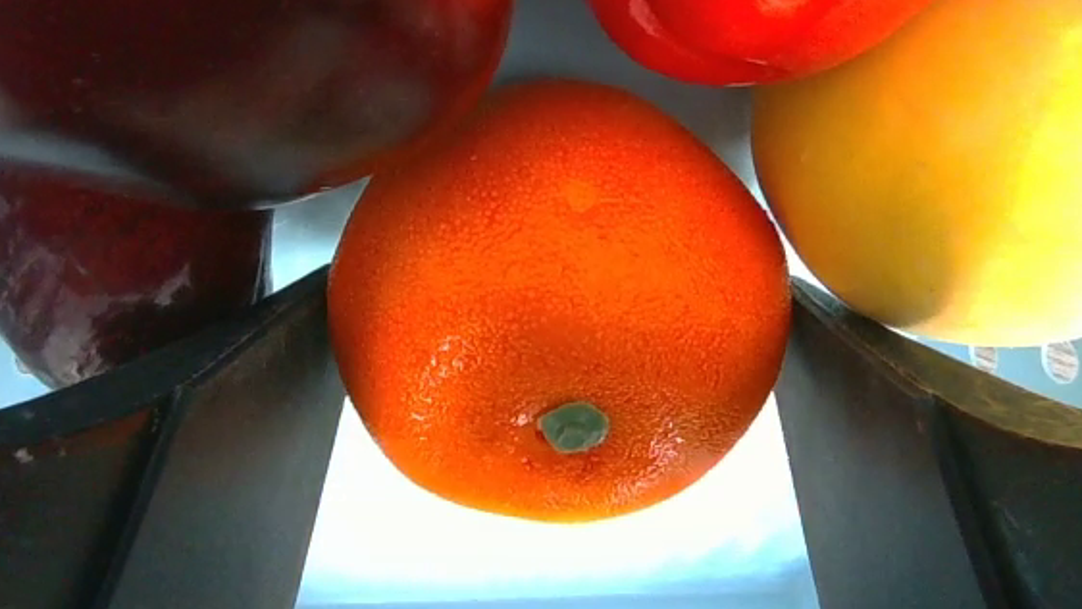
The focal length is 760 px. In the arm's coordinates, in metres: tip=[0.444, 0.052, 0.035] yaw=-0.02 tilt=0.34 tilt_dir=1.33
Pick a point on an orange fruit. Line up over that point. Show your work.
Orange fruit: pixel (559, 288)
Spot straight below the gripper: (559, 281)
Offset right in the image ≈ -0.003 m
Offset up in the image ≈ 0.029 m
Image right, in the arm's axes = (cos(yaw), sin(yaw)) = (cos(-0.02), sin(-0.02)) = (1.000, -0.020)
Image up, in the arm's axes = (-sin(yaw), cos(yaw)) = (0.020, 1.000)
Move = offset right · image right + offset up · image up = -0.003 · (1.000, -0.020) + 0.029 · (0.020, 1.000) = (-0.002, 0.029) m
Goal = tip + move = (0.444, 0.052) + (-0.002, 0.029) = (0.442, 0.081) m
Distance to move = √((-0.002)² + 0.029²) = 0.029 m
Lined up to begin with (within 0.02 m)? 0.029 ≥ 0.02, so no
